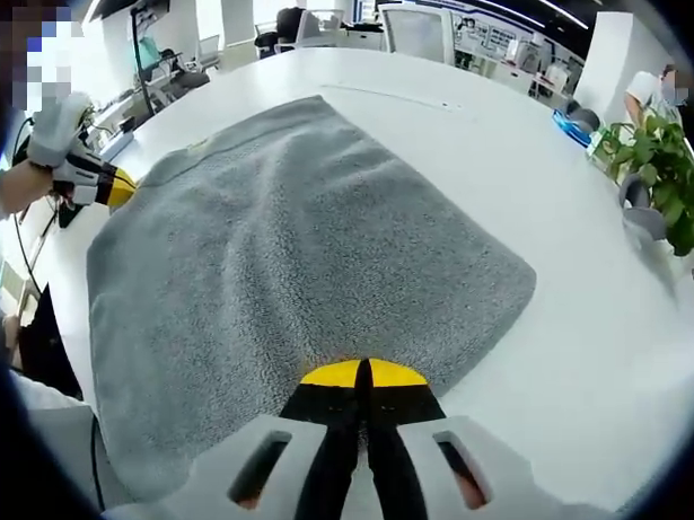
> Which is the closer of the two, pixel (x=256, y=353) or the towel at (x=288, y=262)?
Pixel (x=256, y=353)
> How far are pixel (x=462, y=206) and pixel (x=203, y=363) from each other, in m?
Approximately 0.22 meters
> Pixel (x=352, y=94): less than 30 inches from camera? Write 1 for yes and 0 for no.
1
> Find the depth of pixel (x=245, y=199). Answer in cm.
Approximately 18 centimeters
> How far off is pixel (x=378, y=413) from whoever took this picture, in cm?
Approximately 7 centimeters
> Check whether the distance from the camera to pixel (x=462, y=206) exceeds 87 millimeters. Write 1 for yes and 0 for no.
1
